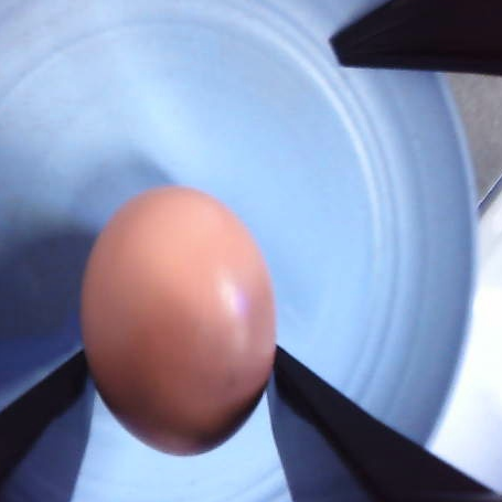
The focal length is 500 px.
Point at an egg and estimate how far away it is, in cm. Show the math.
Pixel: (177, 305)
Edges: (173, 186), (182, 453)
Apparent span = sqrt((182 - 173)^2 + (453 - 186)^2) = 267 px
Real span: about 5.8 cm
Distance = focal length * real span / apparent span = 500 * 5.8 / 267 = 10.9 cm
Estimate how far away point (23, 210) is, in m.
0.134
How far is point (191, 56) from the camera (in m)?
0.146
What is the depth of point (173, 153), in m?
0.150
